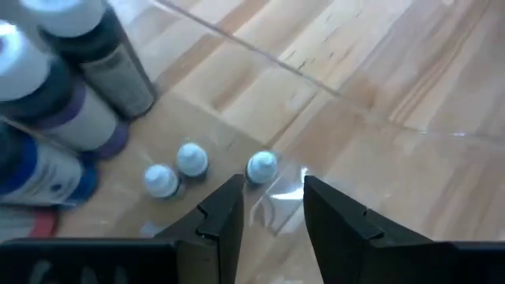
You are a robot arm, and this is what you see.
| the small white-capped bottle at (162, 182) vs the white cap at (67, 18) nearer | the white cap |
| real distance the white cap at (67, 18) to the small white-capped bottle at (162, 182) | 3.3 inches |
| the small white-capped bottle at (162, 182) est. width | 0.7 inches |
